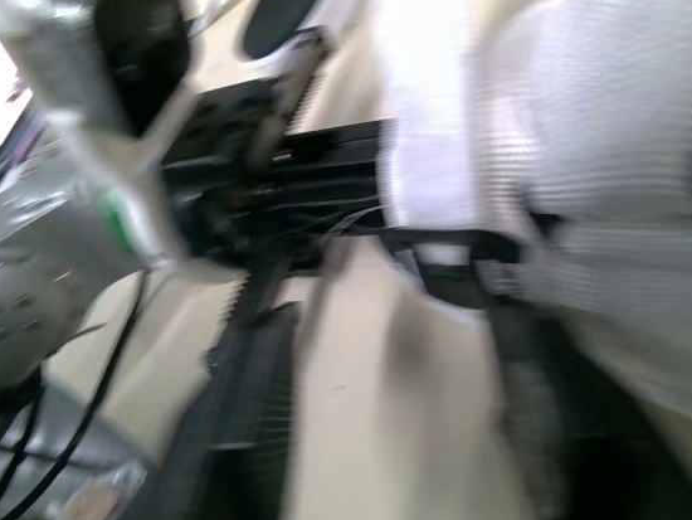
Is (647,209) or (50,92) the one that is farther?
(50,92)

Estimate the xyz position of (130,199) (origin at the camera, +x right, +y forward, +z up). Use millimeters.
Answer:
(-63, 147, 18)

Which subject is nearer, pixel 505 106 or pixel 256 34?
pixel 505 106

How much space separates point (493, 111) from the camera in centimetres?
8.8

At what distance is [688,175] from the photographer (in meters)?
0.066

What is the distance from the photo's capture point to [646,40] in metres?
0.066

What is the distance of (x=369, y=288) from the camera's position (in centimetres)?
18.9

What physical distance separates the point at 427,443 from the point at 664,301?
0.295 ft

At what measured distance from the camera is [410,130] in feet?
0.310

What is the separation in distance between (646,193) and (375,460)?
0.394 ft

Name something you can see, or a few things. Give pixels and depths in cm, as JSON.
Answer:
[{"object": "white strap", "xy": [435, 120], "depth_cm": 9.1}]

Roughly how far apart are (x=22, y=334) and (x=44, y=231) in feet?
0.147

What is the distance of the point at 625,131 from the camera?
0.228 feet

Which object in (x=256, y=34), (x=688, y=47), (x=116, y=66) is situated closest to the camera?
(x=688, y=47)

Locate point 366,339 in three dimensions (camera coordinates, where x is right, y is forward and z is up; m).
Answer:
(0.008, 0.180, -0.029)

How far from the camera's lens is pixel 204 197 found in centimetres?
14.7

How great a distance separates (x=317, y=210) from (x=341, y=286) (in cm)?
5.5

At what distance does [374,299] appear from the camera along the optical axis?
185 mm
